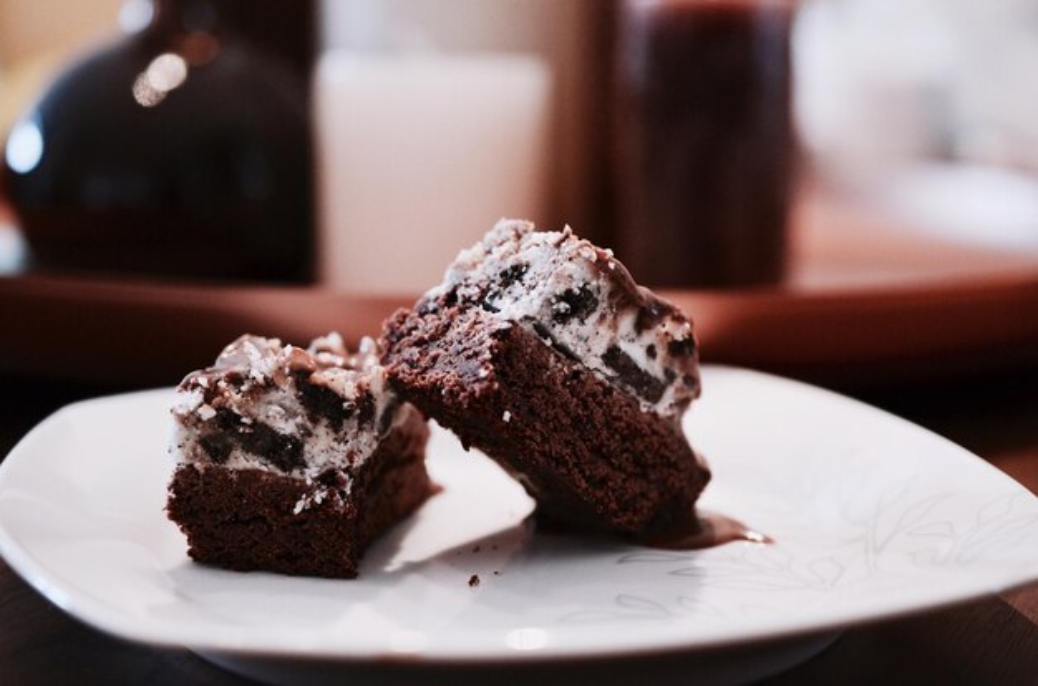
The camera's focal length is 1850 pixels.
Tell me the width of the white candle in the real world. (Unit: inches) roughly 2.7 inches
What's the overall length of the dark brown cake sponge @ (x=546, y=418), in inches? roughly 2.6 inches
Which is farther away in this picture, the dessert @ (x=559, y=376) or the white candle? the white candle
